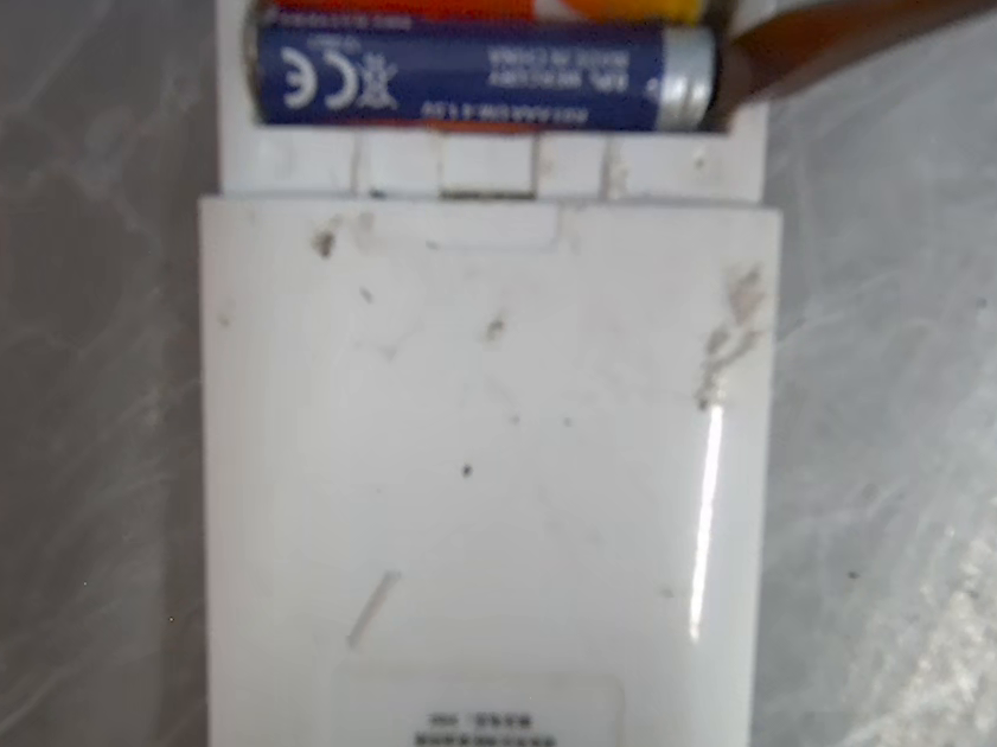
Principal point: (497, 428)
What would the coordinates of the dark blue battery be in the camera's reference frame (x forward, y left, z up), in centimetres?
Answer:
(7.4, 1.2, 3.1)
